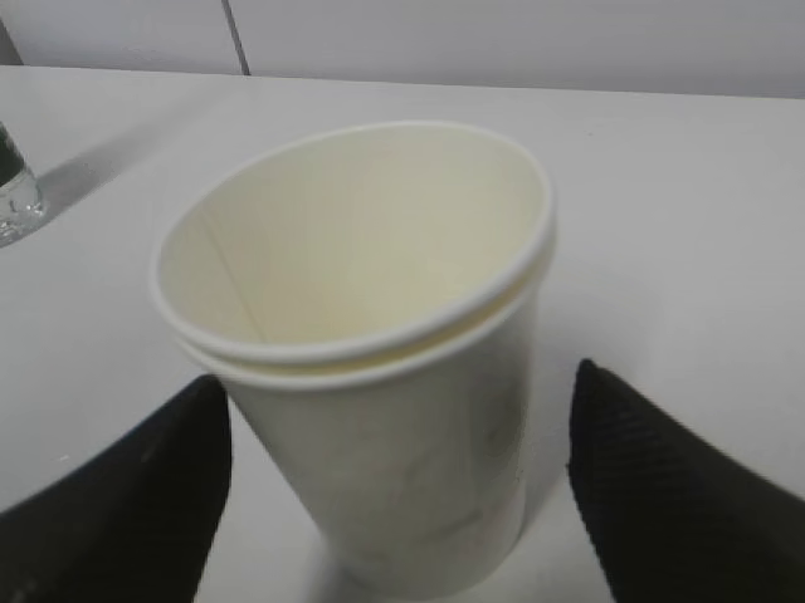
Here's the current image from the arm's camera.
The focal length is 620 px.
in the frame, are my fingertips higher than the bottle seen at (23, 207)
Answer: no
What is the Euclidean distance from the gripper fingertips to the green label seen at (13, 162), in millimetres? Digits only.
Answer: 291
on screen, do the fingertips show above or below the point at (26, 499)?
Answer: above
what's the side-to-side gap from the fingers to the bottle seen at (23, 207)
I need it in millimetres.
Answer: left 193
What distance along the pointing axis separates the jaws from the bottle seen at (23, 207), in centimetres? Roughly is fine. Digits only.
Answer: 22
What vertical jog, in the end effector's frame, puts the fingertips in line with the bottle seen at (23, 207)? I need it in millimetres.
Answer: down 28
